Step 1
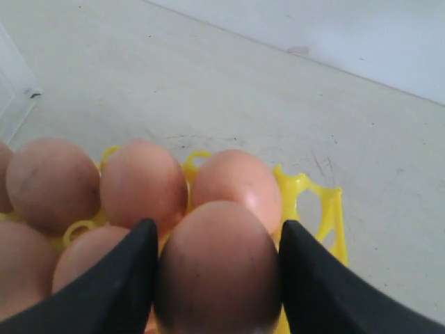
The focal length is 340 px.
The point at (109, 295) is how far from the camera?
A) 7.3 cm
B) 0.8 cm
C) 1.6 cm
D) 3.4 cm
A)
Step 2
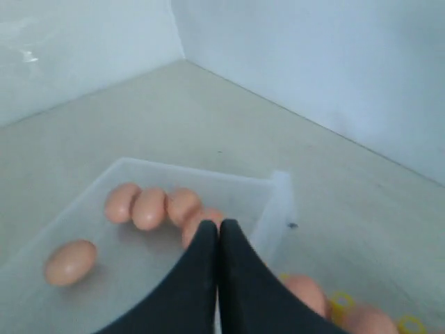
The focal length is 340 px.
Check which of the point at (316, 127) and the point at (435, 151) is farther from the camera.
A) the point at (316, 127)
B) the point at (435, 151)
A)
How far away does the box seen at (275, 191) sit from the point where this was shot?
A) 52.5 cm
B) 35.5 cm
B)
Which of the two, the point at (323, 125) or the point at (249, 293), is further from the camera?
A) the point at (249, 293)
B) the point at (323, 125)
B)
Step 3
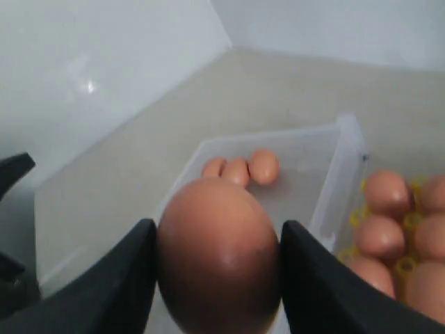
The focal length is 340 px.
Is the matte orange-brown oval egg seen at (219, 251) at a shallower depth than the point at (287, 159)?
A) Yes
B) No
A)
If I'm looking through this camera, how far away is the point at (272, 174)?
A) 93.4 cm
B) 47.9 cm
B)
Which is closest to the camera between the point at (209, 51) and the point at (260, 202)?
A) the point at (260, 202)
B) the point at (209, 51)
A)
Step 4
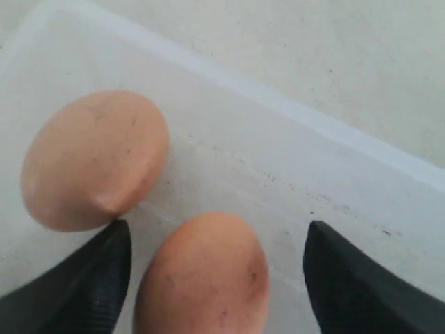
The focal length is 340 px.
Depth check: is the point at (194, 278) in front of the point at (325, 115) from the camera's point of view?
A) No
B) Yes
B)
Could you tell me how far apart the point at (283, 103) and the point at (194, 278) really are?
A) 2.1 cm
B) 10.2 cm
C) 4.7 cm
B)
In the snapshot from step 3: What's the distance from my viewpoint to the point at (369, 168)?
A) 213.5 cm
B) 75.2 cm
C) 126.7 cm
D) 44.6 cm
D)
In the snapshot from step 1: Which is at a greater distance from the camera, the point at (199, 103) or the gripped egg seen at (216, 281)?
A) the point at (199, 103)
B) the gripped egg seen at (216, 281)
A)
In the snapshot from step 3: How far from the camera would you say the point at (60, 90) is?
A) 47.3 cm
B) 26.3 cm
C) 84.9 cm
C)
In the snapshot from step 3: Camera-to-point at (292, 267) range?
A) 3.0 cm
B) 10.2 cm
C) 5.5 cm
B)
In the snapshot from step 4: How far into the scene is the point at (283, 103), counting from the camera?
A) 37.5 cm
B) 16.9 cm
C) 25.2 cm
B)
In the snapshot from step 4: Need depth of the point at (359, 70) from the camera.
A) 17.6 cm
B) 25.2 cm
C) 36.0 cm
A)
